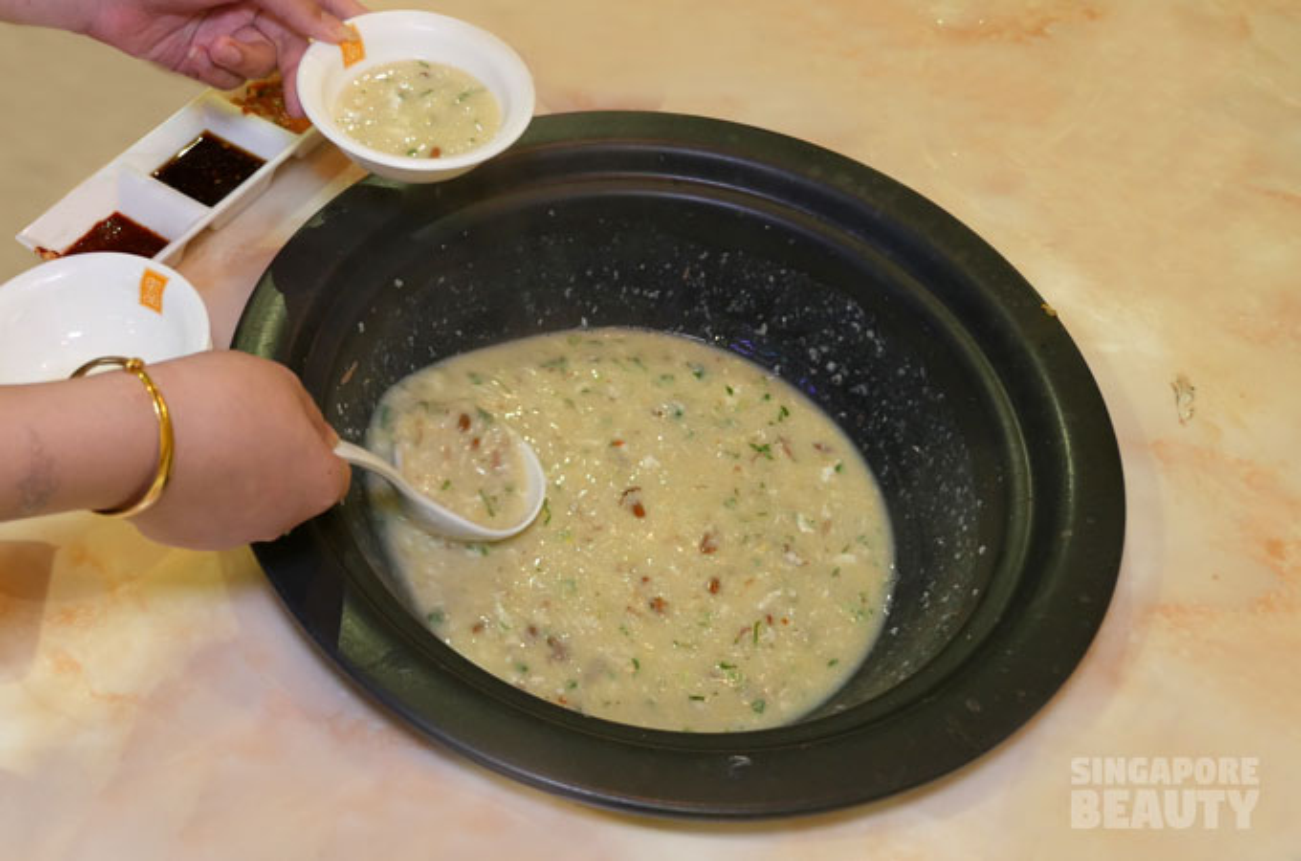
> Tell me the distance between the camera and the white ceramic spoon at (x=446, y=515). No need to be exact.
777 mm
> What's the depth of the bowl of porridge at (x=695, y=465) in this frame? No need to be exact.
875 mm
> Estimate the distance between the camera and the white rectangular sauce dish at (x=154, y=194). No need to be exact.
821 mm
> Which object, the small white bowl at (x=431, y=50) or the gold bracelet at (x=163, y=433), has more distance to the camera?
the small white bowl
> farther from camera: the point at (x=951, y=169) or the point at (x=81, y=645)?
the point at (x=951, y=169)
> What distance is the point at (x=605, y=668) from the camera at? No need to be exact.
780 mm
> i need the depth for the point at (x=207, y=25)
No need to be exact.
848 mm
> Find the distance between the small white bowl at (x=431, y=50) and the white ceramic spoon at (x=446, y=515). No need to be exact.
218 mm
